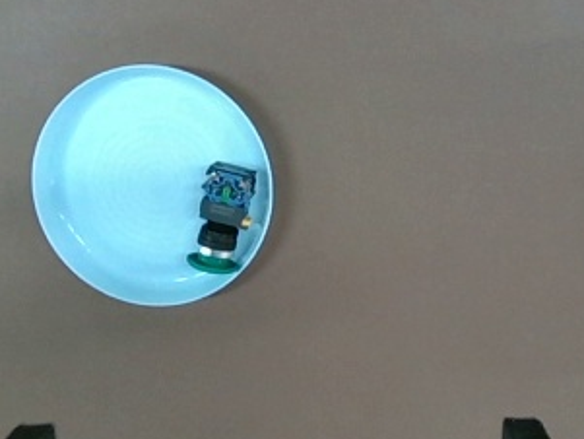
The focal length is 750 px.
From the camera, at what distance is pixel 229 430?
62.8 cm

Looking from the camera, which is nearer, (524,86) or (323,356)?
(524,86)

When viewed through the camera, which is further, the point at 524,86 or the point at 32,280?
the point at 32,280

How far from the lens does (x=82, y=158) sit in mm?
586

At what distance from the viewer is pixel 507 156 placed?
1.783 feet

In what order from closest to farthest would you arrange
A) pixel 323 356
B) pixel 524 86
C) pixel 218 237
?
1. pixel 524 86
2. pixel 218 237
3. pixel 323 356

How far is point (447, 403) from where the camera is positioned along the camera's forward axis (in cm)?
59.7

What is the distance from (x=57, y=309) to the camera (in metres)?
0.62

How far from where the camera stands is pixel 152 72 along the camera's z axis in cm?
55.5

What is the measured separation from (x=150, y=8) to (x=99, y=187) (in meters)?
0.14

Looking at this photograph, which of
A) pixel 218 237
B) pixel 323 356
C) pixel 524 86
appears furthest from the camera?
pixel 323 356

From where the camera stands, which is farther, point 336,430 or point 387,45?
point 336,430

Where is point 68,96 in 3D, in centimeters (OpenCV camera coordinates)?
(-16.5, -9.2, 56.0)

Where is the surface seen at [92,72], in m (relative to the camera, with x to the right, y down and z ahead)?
(-0.151, -0.112, 0.571)

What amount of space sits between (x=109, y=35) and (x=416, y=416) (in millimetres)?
377

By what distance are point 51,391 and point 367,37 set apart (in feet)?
1.26

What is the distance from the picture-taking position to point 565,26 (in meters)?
0.52

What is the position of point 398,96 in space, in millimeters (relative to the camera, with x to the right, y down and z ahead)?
(78, -91, 544)

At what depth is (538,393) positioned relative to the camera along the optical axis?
58.5 cm

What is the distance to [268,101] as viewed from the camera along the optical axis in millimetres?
558

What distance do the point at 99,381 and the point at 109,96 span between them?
0.766ft

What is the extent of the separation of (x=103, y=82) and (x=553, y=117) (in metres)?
0.33

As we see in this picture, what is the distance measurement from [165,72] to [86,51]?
68 millimetres
